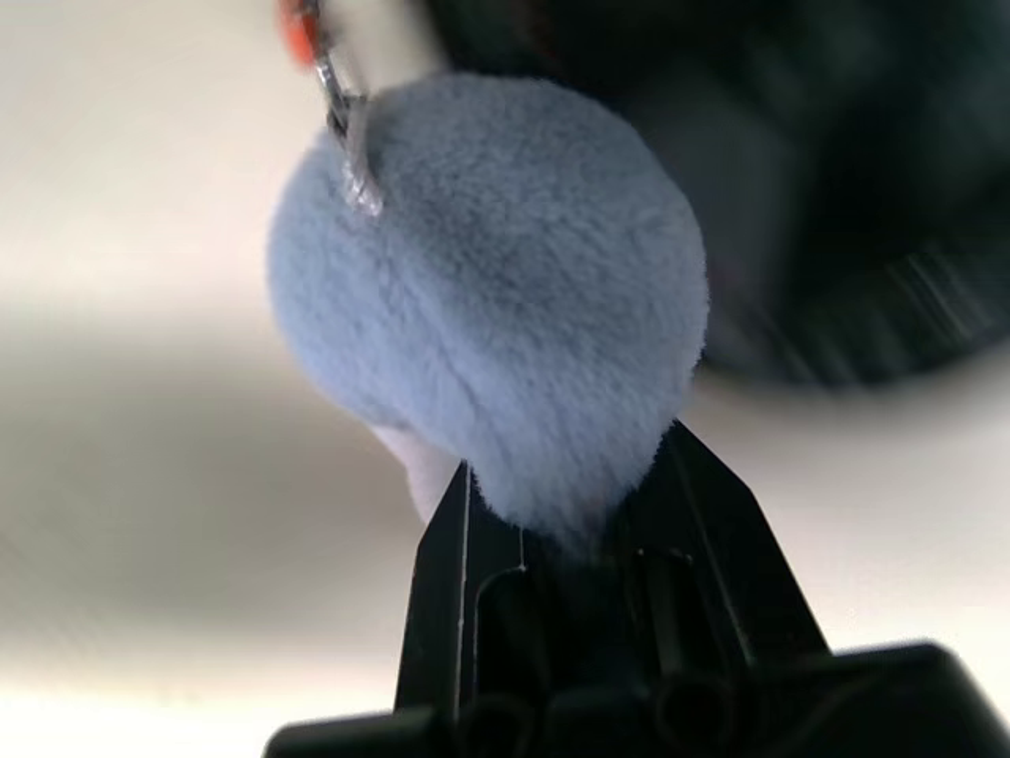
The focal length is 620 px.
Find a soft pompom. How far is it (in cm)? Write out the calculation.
Location: (510, 319)
Opposite edges: (314, 147), (680, 400)
Span in pixels = sqrt((680 - 314)^2 + (400 - 147)^2) = 445 px
True span: about 4.9 cm
Distance from the camera = focal length * true span / span in pixels = 620 * 4.9 / 445 = 6.8 cm
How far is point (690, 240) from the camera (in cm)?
6.9
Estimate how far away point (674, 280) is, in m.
0.067
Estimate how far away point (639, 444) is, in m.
0.066
